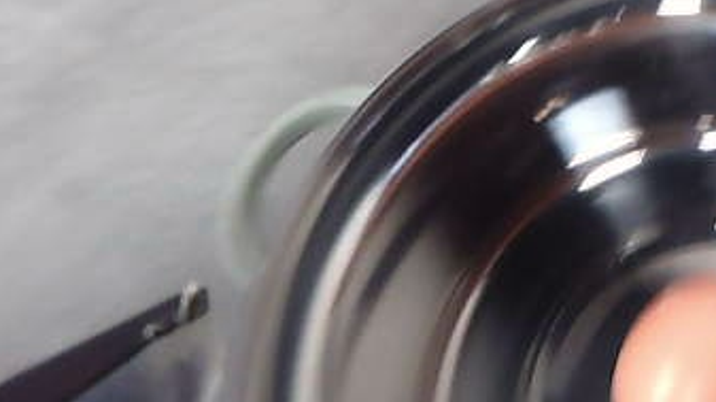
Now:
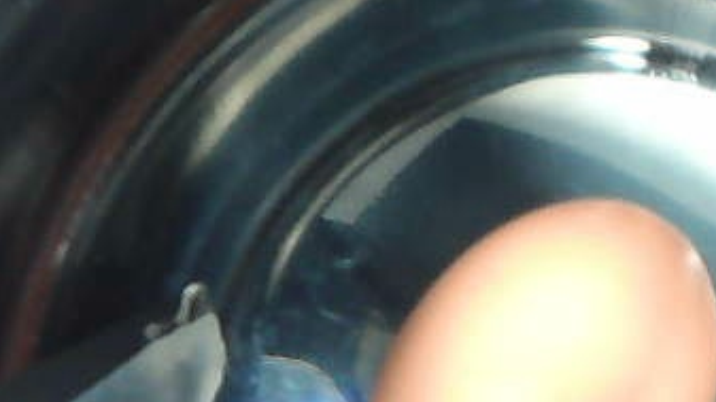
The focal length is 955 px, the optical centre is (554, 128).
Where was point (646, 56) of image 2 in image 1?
out of view
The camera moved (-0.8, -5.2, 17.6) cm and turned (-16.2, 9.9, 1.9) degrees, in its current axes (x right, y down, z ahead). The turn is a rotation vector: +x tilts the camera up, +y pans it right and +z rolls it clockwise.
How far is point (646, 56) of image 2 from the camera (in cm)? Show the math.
Match in image 1: out of view, so can't triangulate
Depth by eye ≈ 17.2 cm
